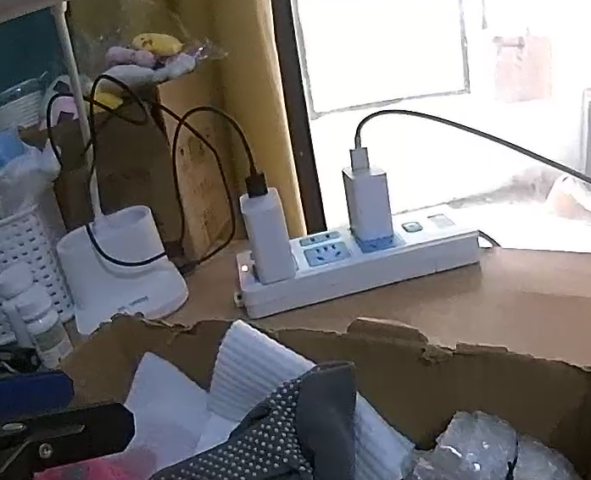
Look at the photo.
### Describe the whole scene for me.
An open cardboard box in the foreground holds a dark dotted fabric item, white ribbed sheets and some clear, crinkly plastic. Behind it, a white power strip with two white adapters plugged in sits on a brown surface near a bright window. On the left are a white stand-like base, a white basket, small white bottles and a bag of colorful items.

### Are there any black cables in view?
Yes, there are.

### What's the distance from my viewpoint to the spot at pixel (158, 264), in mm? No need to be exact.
460 mm

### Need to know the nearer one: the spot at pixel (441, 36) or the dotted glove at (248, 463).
the dotted glove at (248, 463)

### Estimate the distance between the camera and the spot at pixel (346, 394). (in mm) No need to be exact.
196 mm

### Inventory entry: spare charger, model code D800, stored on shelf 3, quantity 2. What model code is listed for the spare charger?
The model code listed is D800.

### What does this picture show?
It shows an open cardboard box of mixed items in front of a white power strip on a brown surface by a bright window.

